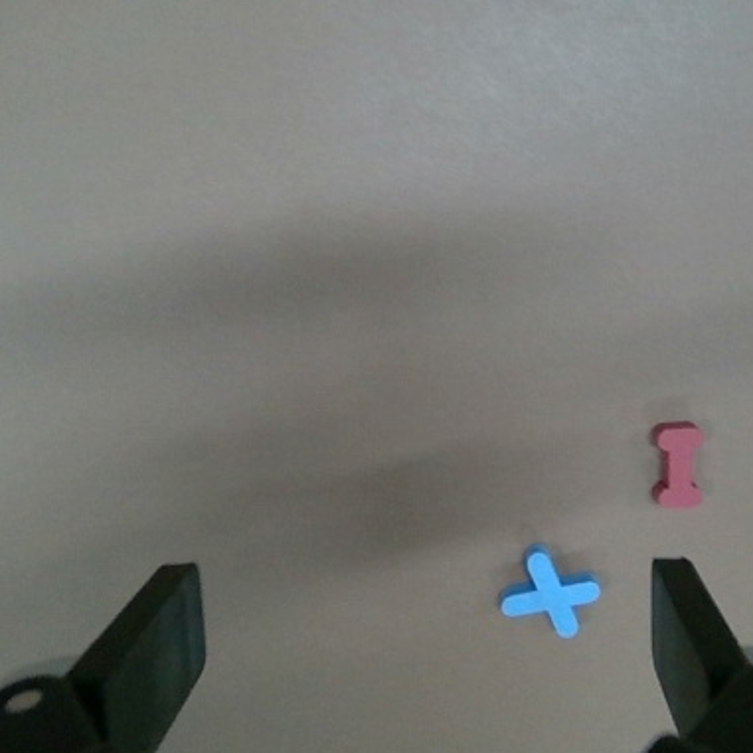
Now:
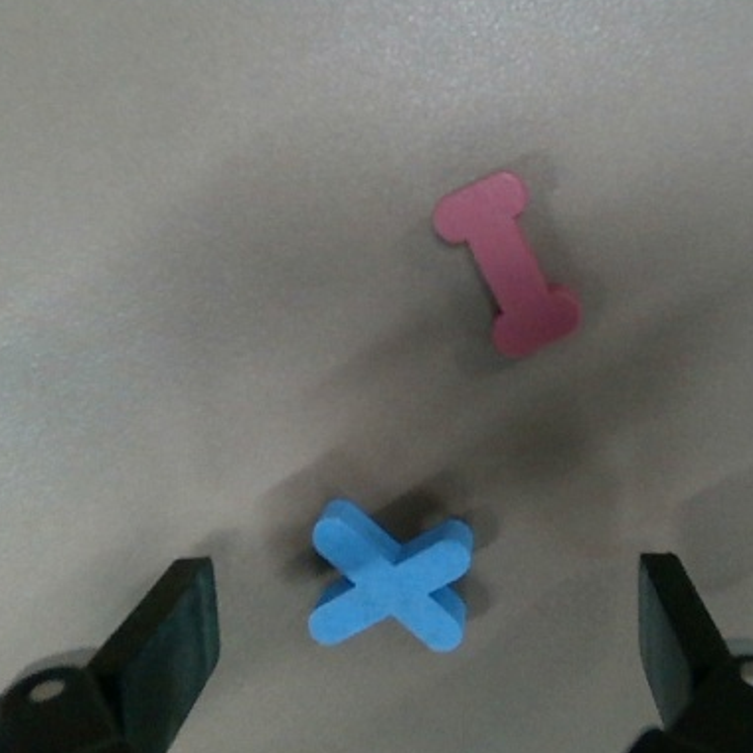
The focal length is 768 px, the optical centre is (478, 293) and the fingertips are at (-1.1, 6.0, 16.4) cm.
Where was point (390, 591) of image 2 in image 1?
[552, 599]
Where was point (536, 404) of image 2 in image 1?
[658, 530]
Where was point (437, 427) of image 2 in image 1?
[606, 525]
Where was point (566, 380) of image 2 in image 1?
[684, 525]
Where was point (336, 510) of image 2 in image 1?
[541, 549]
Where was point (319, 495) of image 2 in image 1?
[534, 538]
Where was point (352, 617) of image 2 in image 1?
[527, 605]
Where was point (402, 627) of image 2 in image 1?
[549, 618]
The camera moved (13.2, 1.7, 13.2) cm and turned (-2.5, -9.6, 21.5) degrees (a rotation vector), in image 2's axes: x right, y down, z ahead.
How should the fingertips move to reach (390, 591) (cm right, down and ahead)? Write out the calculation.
Match in image 1: (552, 599)
Lens distortion: small
Corrected for the turn = (552, 599) rotated by (2.5, 9.6, -21.5) degrees = (786, 500)
Shift in x = 786 - 390 = 396 px
Pixels from centre = 786 - 478 = 308 px
Depth = (focal length * move right - pixels from centre * move ahead) / shift = (768 * 13.2 - 308 * 13.2) / 396 = (10137.6 - 4065.6) / 396 = 6072 / 396 = 15.3 cm
Right of the camera = (x - centre x) * depth / focal length = (390 - 478) * 15.3 / 768 = -1.8 cm
Down from the camera = (y - centre y) * depth / focal length = (591 - 293) * 15.3 / 768 = 5.9 cm
Offset = (right, down, depth) - fingertips = (-1.8, 5.9, 15.3) - (-1.1, 6.0, 16.4) = (-0.7, -0.1, -1.1) cm
Would the fingertips close on that exact spot? yes
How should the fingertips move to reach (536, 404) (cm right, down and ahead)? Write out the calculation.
Match in image 1: (658, 530)
Lens distortion: small
Corrected for the turn = (658, 530) rotated by (2.5, 9.6, -21.5) degrees = (869, 397)
Shift in x = 869 - 536 = 333 px
Pixels from centre = 869 - 478 = 391 px
Depth = (focal length * move right - pixels from centre * move ahead) / shift = (768 * 13.2 - 391 * 13.2) / 333 = (10137.6 - 5161.2) / 333 = 4976.4 / 333 = 14.9 cm
Right of the camera = (x - centre x) * depth / focal length = (536 - 478) * 14.9 / 768 = 1.1 cm
Down from the camera = (y - centre y) * depth / focal length = (404 - 293) * 14.9 / 768 = 2.2 cm
Offset = (right, down, depth) - fingertips = (1.1, 2.2, 14.9) - (-1.1, 6.0, 16.4) = (2.2, -3.8, -1.5) cm
Would the fingertips close on that exact spot? no
